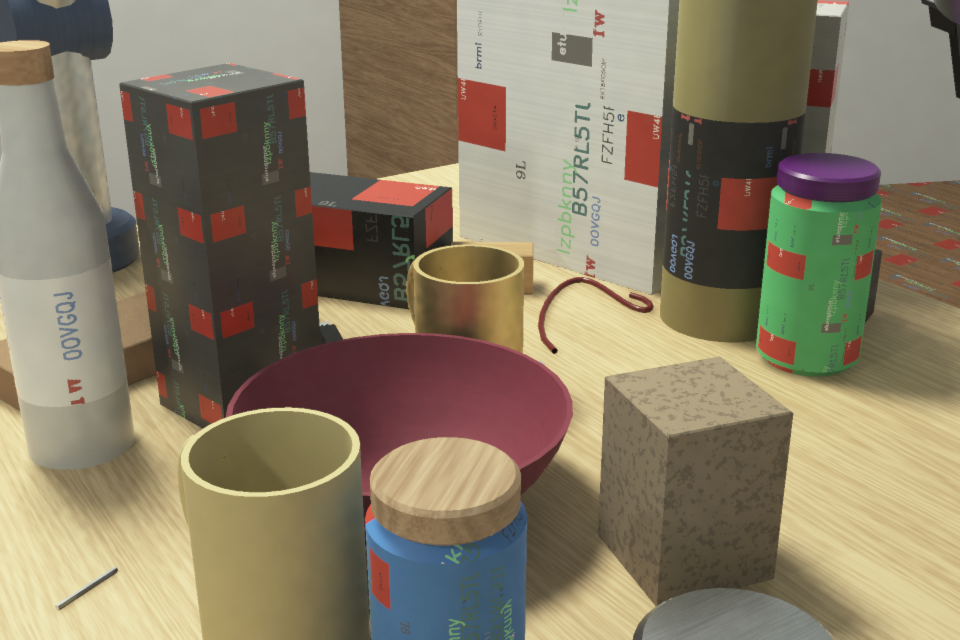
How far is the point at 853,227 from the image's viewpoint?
28.25 inches

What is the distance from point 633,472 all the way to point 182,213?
0.286 metres

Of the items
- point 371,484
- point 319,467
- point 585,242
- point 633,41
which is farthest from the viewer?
point 585,242

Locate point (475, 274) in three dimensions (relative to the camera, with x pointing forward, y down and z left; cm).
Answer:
(74.9, -2.9, 0.3)

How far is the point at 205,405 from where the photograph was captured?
0.691 meters

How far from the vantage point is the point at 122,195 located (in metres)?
3.259

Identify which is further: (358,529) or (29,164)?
(29,164)

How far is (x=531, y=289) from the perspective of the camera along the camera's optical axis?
892 millimetres

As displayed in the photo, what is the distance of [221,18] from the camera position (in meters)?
3.116

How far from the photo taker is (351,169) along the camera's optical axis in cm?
331.3

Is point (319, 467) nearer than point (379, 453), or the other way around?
point (319, 467)

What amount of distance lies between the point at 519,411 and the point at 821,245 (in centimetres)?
22.2

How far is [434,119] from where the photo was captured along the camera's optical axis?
2.877 metres

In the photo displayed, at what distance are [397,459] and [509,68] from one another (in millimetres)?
528

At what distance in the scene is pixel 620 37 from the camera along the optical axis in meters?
0.839

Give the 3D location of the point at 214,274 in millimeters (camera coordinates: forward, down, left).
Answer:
(647, -25, 147)

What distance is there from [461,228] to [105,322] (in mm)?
419
